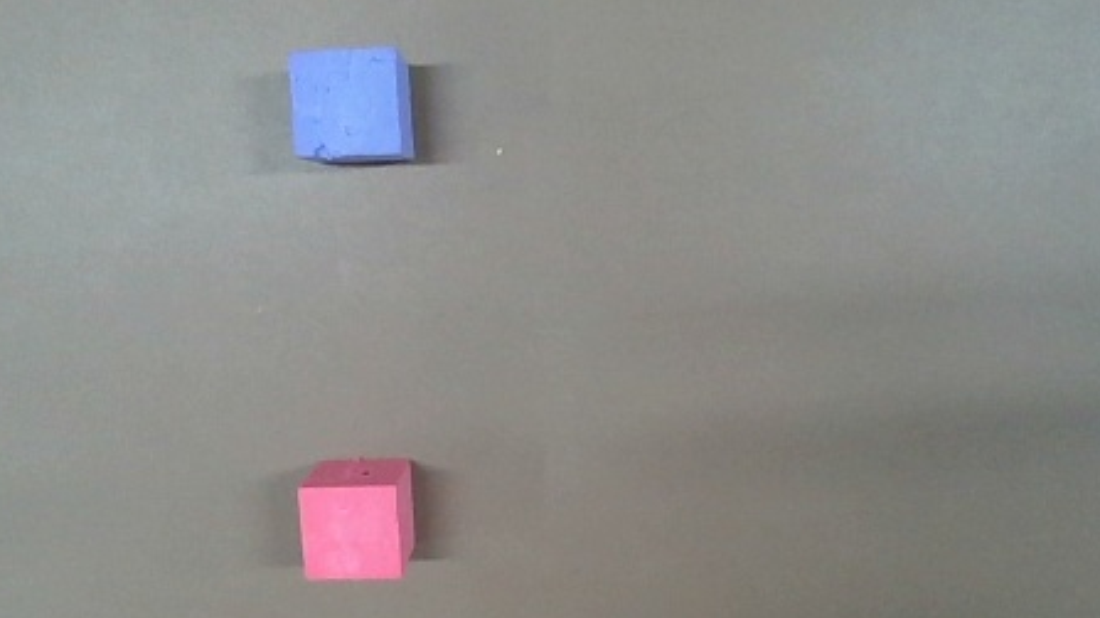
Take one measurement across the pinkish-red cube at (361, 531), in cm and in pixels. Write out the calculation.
Physical size ≈ 7.6 cm
Edges: (361, 459), (361, 579)
Apparent size = 579 − 459 = 120 px
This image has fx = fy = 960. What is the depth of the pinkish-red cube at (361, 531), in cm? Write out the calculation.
Distance = focal length × physical size / apparent size = 960 × 7.6 / 120 = 60.8 cm
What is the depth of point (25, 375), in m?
0.621
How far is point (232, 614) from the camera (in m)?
0.648
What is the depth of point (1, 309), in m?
0.614
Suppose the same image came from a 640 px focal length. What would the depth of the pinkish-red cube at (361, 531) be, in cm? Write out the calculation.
Distance = focal length × physical size / apparent size = 640 × 7.6 / 120 = 40.5 cm
